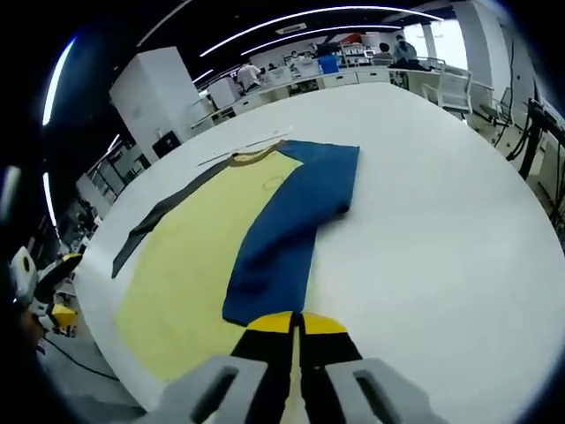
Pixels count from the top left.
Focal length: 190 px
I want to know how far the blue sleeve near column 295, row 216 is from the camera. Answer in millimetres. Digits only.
180
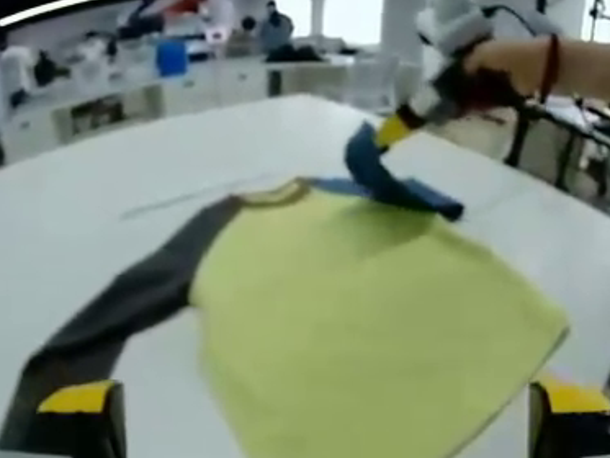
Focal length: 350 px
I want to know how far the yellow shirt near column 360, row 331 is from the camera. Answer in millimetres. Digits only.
292
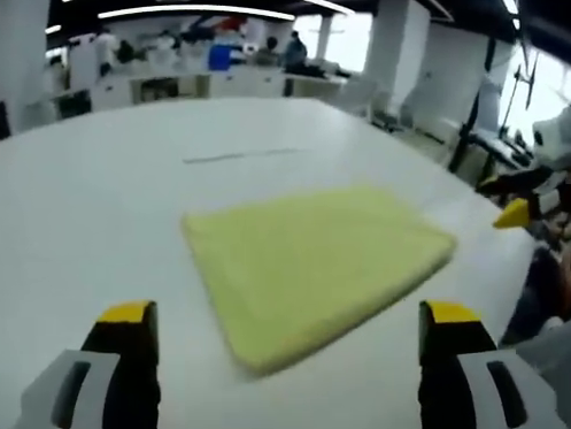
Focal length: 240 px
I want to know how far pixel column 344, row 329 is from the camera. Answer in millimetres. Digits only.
227
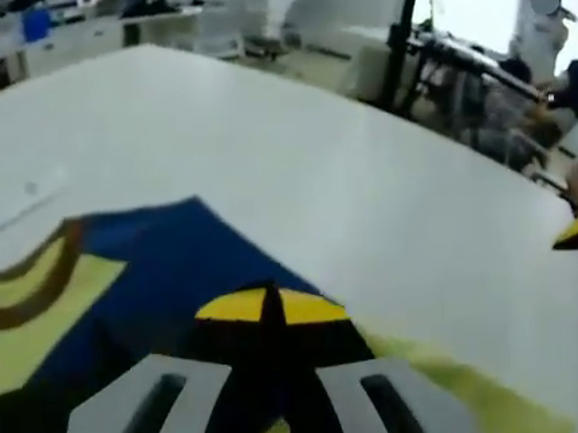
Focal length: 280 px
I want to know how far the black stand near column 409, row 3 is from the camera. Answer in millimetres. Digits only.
467
